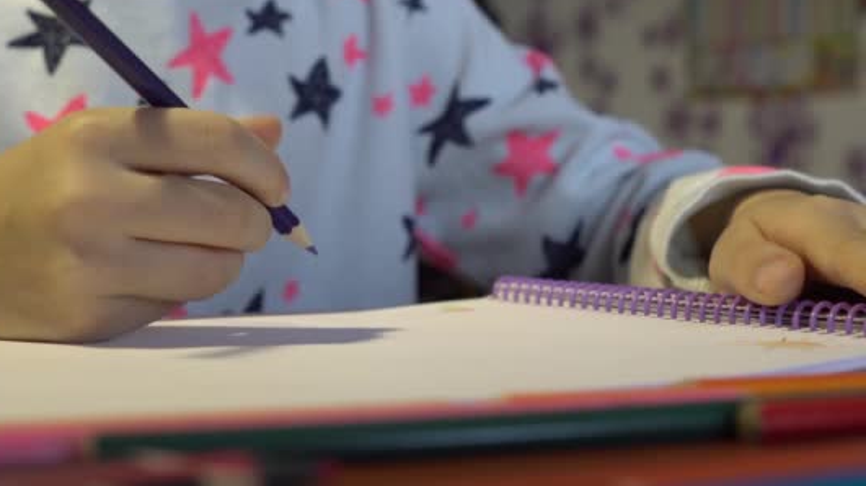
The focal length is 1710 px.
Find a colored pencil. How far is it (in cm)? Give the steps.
Pixel: (449, 436)
Opposite edges: (92, 450), (733, 421)
Span in the image = √((733 - 92)² + (450 - 421)²) = 642 px
Real span ≈ 13.0 cm
Depth = focal length · real span / span in the image = 1710 · 13.0 / 642 = 34.6 cm
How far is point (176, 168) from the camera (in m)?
0.52
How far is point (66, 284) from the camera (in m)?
0.51
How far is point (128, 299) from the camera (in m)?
0.52
